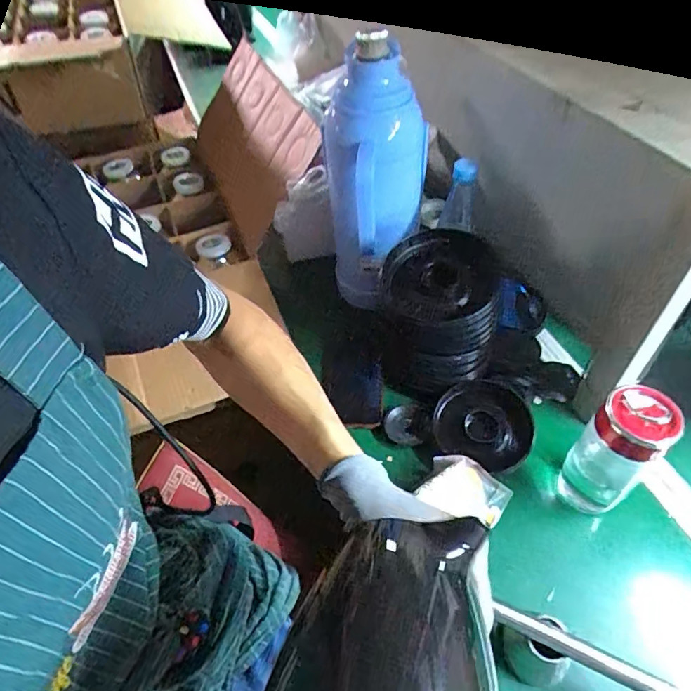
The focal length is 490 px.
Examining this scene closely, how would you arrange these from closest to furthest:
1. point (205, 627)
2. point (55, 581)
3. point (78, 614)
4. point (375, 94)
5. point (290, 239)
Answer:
point (55, 581)
point (78, 614)
point (205, 627)
point (375, 94)
point (290, 239)

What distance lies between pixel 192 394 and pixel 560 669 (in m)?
0.528

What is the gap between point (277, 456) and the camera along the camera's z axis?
0.828 meters

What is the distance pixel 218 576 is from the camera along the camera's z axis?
1.442ft

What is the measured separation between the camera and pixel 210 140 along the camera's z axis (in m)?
0.907

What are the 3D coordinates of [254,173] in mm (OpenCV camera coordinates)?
(-149, -281, 799)

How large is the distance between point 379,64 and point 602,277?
43.2 cm

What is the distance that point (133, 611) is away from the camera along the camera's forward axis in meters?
0.370

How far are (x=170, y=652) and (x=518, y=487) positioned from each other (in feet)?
1.315

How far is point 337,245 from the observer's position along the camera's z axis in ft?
2.399

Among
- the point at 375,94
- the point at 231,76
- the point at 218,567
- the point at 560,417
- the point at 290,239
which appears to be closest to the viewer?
the point at 218,567

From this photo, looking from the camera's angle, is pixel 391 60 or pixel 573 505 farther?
pixel 573 505

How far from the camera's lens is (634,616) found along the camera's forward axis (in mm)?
520

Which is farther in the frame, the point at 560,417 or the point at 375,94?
the point at 560,417

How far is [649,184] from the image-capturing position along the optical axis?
22.05 inches

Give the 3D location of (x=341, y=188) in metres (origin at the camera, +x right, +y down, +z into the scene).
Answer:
(-0.005, -0.208, 0.648)

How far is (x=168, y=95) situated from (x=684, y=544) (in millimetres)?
1929

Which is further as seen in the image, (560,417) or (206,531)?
(560,417)

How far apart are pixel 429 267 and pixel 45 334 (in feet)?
1.513

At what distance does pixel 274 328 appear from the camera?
42.7 centimetres

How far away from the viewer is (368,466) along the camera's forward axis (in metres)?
0.360

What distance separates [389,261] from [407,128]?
190 millimetres

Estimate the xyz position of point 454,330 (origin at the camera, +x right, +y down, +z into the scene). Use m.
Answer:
(0.136, -0.019, 0.606)
